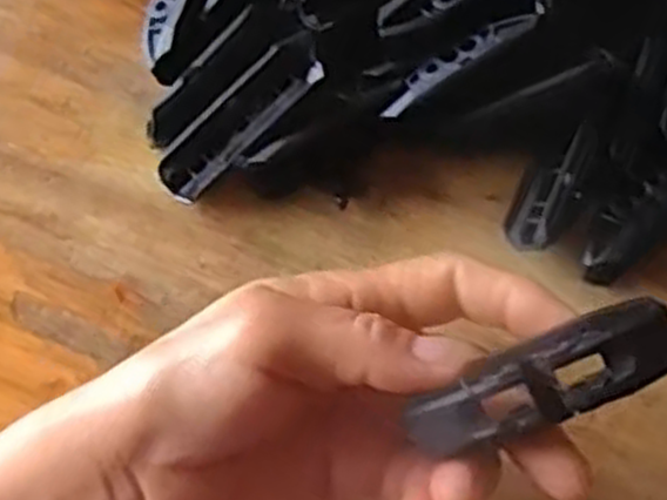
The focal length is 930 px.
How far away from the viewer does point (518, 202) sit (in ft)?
1.142

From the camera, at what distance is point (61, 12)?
0.377 metres

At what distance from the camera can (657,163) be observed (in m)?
0.344

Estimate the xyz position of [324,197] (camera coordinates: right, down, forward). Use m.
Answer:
(-0.003, -0.020, 0.354)

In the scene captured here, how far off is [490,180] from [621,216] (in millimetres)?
50

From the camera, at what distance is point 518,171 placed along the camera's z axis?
354 mm

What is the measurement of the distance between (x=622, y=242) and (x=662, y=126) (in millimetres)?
49

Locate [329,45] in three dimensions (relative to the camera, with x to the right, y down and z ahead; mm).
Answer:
(-2, -79, 350)

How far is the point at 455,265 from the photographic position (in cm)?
26.9

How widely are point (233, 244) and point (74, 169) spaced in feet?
0.223

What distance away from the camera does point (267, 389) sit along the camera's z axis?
24.8cm

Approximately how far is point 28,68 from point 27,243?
0.075m

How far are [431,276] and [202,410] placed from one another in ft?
0.244

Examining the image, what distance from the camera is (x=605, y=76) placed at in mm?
343

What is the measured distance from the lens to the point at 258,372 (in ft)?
0.801

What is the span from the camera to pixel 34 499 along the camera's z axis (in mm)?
265

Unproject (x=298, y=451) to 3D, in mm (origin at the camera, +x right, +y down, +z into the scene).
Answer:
(-10, 56, 269)

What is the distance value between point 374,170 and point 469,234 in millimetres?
43
